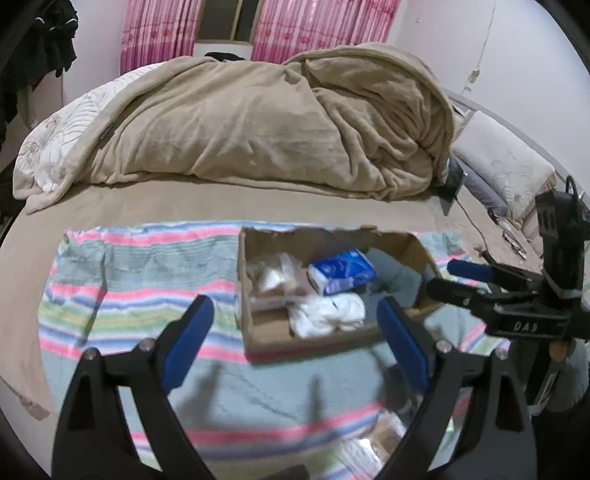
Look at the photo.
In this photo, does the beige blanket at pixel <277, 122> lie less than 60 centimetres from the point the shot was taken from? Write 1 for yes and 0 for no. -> 1
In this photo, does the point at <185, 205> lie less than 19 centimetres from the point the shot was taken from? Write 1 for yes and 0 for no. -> 0
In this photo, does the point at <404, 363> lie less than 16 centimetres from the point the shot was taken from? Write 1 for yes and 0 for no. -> 1
